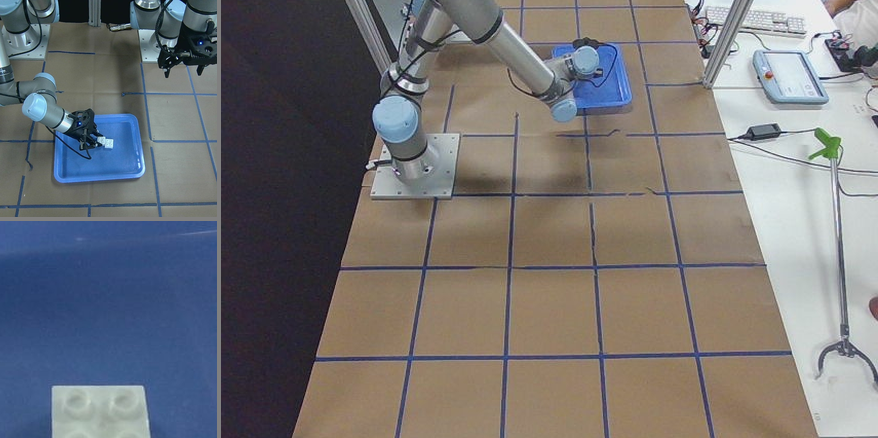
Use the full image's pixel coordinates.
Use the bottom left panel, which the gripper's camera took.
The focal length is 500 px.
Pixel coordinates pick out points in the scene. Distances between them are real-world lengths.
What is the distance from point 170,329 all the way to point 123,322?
0.020 meters

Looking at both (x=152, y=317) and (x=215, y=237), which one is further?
(x=215, y=237)

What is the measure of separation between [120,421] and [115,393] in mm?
10

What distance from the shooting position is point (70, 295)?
0.222 metres

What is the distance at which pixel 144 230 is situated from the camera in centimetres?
24.6

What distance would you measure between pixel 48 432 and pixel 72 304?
0.203ft

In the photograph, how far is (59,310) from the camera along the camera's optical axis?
0.710ft

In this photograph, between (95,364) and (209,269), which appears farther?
(209,269)

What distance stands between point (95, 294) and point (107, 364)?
38 mm

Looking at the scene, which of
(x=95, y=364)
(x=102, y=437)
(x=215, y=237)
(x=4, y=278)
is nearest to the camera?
(x=102, y=437)

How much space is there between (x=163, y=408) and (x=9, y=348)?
0.066m

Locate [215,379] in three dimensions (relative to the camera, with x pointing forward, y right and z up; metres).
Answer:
(0.203, 0.042, -0.020)

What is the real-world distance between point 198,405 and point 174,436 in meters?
0.017

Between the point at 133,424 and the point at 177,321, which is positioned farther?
the point at 177,321

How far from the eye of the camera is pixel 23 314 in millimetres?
213

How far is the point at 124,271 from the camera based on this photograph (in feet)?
0.768

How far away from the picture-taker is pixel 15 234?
229 mm

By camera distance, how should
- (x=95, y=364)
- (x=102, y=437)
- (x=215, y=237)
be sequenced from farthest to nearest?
(x=215, y=237), (x=95, y=364), (x=102, y=437)

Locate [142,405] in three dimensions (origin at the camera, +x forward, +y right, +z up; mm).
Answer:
(170, 11, -26)

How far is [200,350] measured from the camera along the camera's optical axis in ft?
0.693

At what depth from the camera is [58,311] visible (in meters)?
0.216

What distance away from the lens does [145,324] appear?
0.217 meters

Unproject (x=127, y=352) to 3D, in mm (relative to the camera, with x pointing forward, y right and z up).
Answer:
(207, 8, -9)
